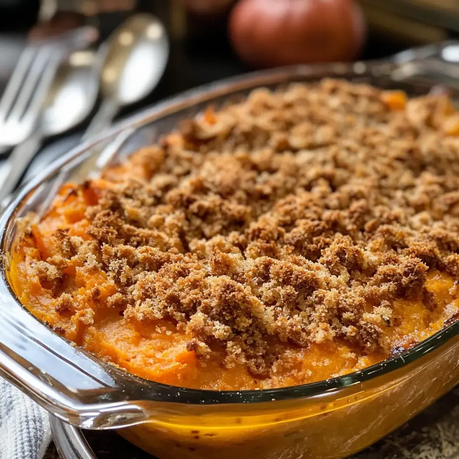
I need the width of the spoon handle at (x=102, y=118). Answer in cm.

Best guess: 1.0 cm.

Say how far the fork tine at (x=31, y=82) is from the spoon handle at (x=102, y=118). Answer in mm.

49 mm

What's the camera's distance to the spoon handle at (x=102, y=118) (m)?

0.495 m or so.

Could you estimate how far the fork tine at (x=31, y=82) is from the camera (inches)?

19.8 in.

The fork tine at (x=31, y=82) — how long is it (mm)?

Looks like 47 mm.

